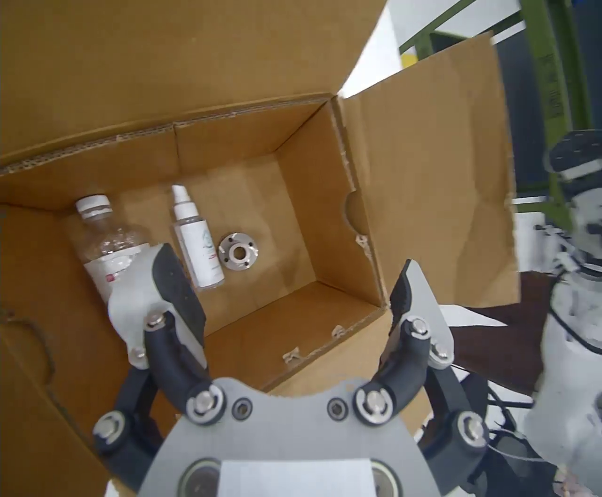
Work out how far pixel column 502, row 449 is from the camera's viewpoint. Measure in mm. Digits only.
1019

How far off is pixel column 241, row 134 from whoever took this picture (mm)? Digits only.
230

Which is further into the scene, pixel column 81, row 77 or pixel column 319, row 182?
pixel column 319, row 182

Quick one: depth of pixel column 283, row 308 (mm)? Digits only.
340

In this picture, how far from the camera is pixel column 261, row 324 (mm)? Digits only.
316

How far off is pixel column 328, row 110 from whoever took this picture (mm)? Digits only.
225

